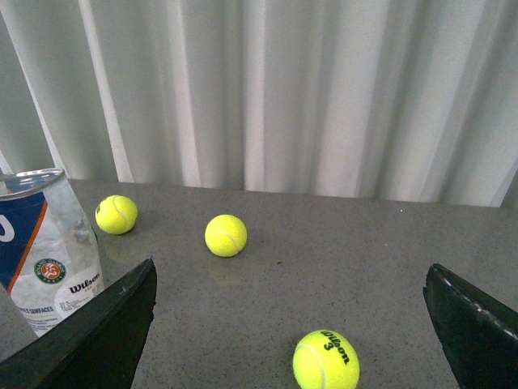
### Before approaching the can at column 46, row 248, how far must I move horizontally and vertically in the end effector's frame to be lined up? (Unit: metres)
left by 0.200 m and down by 0.114 m

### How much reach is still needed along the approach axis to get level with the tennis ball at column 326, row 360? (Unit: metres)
0.108 m

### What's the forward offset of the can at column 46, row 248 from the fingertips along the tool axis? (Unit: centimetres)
15.0 cm

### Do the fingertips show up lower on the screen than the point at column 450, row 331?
no

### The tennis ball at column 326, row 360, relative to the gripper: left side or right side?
right

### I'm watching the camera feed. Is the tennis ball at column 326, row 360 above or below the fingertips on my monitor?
below

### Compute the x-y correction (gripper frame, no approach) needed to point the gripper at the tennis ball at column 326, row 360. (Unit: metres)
right by 0.055 m and down by 0.211 m

